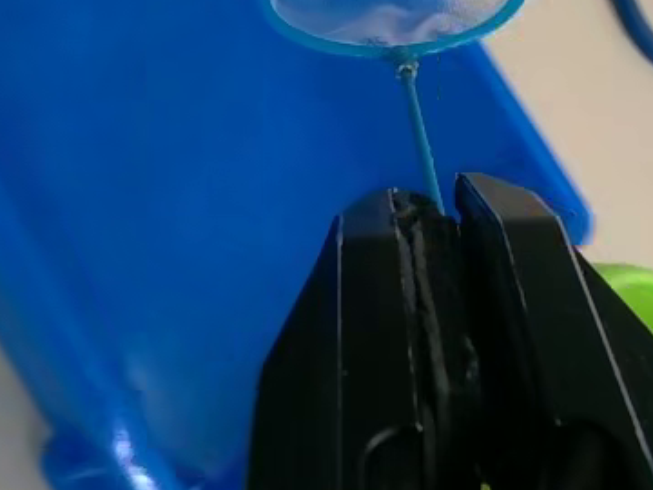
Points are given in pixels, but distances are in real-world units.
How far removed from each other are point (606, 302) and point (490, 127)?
218mm

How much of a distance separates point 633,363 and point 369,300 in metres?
0.024

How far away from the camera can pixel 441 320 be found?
0.069 metres

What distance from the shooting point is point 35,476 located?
0.223m

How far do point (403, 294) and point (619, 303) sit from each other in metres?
0.021

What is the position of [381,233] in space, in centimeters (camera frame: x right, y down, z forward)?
(0.6, -0.1, 7.4)

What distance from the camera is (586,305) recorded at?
0.064 meters

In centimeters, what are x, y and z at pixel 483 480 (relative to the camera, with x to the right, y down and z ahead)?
(1.5, 2.2, 6.8)

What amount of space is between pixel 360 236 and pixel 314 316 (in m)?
0.011

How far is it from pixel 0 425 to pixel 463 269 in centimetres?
19.0

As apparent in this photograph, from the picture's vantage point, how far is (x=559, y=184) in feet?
0.890

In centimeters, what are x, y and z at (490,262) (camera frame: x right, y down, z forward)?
(1.6, 0.2, 7.0)

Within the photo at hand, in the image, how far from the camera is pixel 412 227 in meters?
0.078

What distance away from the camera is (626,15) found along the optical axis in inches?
18.56

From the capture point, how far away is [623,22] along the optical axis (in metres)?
0.477

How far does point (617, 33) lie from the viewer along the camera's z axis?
47.0cm

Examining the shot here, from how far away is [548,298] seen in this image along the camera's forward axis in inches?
2.52
